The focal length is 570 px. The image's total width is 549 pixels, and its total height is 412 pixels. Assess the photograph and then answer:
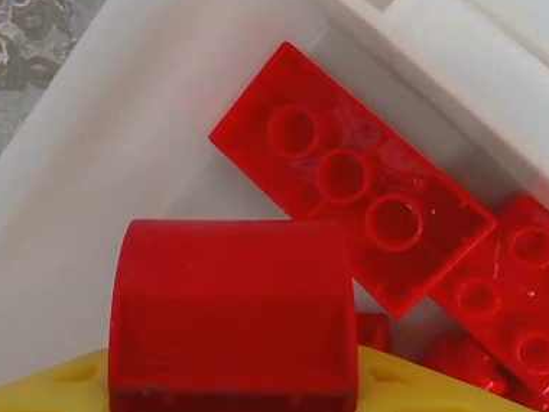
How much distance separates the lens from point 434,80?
0.256 feet

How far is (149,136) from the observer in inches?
4.67

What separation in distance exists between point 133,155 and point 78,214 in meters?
0.018

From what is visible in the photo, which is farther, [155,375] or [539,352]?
[539,352]

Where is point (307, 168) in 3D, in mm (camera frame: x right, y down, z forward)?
(8, -9, 137)

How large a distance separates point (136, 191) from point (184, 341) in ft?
0.242

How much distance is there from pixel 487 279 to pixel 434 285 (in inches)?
0.45

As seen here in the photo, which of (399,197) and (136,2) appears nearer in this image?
(136,2)

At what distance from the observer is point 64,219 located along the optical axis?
0.381 ft

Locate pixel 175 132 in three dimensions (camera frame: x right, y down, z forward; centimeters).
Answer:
(-2.3, -1.7, 12.7)

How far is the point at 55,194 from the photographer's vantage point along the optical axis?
4.17 inches

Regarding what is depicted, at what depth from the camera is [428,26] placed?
0.077 meters

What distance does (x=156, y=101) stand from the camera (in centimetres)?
10.8

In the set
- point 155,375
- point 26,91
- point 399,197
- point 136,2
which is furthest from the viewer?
point 26,91

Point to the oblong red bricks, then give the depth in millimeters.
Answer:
(353, 177), 135 millimeters

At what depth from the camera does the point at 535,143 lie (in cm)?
7.5

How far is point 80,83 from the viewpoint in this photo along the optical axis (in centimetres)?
9.3

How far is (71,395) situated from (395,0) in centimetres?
6.8
